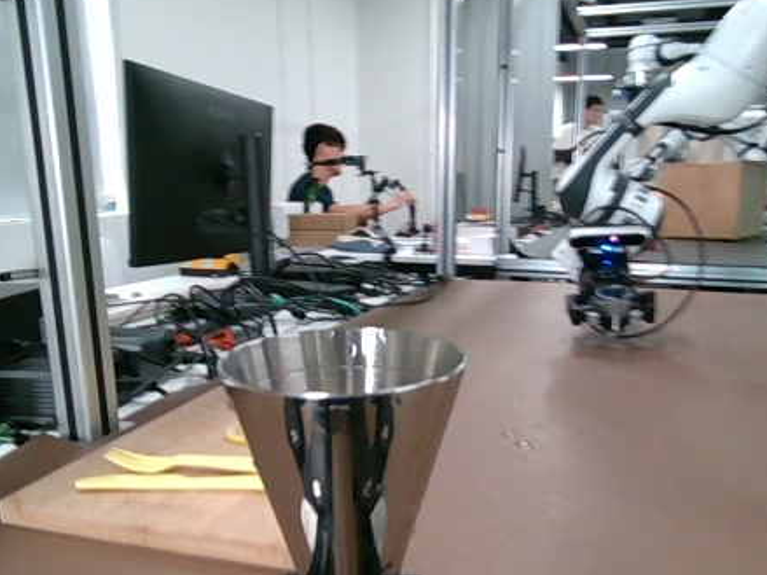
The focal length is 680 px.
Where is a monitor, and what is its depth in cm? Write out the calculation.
Location: (196, 137)
Endpoints: (195, 258), (198, 83)
Apparent span = sqrt((198 - 195)^2 + (258 - 83)^2) = 175 px
True span: about 31.6 cm
Depth = focal length * true span / apparent span = 680 * 31.6 / 175 = 122.8 cm
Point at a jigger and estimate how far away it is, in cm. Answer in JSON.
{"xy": [343, 408], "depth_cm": 11.1}
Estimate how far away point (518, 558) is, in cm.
43.8
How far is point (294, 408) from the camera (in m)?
0.11
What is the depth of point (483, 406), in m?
0.74
